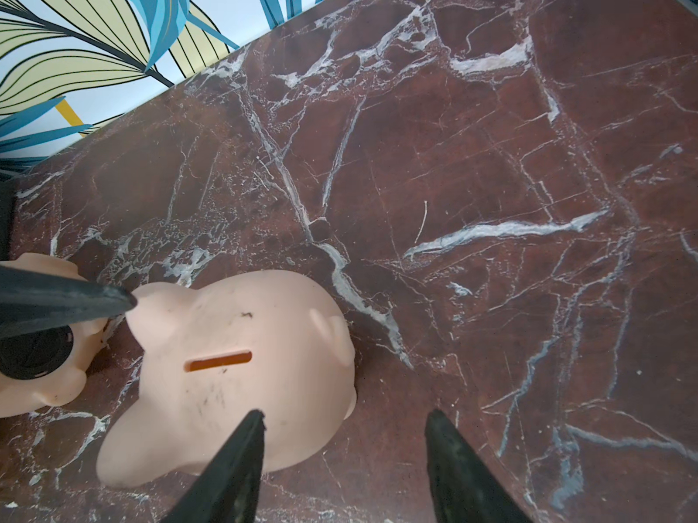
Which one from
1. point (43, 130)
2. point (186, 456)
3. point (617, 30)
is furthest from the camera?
point (43, 130)

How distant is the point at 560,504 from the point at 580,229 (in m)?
0.149

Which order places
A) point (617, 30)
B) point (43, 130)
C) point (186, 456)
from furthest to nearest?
point (43, 130), point (617, 30), point (186, 456)

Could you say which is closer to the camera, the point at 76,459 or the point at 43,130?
the point at 76,459

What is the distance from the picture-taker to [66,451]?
254 mm

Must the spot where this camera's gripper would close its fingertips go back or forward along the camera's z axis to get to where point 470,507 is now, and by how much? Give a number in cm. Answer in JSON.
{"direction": "back", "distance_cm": 3.1}

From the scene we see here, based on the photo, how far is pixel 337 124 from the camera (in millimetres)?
283

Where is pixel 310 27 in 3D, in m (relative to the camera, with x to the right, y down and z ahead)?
(-0.046, -0.257, 0.341)

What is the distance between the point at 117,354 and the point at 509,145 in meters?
0.380

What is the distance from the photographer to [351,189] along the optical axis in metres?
0.255

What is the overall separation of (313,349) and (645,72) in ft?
0.969

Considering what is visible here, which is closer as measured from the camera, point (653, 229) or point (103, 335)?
point (653, 229)

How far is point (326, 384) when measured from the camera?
13.6cm

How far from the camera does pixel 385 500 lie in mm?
179

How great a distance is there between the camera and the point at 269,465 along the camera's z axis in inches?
5.23

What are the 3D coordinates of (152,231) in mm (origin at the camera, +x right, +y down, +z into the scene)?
(-211, -31, 309)

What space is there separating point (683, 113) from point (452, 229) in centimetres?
16.4

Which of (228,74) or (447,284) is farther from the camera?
(228,74)

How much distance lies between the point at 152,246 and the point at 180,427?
0.785 feet

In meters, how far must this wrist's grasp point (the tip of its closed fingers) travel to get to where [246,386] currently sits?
0.047

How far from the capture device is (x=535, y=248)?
0.200 meters

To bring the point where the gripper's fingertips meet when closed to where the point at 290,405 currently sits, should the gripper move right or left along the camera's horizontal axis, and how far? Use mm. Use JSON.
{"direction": "left", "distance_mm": 23}

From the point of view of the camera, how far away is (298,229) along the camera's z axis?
25.8 cm

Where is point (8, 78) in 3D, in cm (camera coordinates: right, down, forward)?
(-43.7, -21.9, 36.2)

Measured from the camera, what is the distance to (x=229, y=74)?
1.171 ft

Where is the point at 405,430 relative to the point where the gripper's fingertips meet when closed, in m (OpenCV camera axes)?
(0.037, 0.050, 0.092)

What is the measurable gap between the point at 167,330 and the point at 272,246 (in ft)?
0.436
